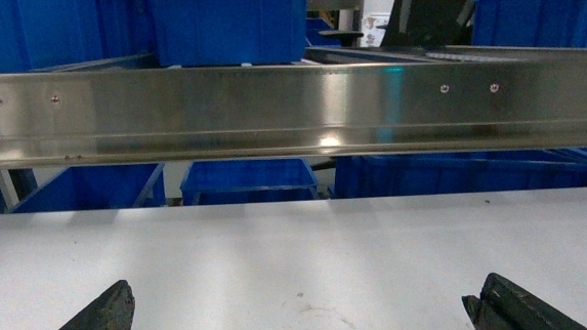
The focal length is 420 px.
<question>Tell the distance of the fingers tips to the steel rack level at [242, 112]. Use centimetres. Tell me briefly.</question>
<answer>That's about 36.8 cm.</answer>
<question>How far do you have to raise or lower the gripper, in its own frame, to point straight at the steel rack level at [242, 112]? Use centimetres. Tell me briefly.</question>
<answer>It's 7.2 cm down.</answer>
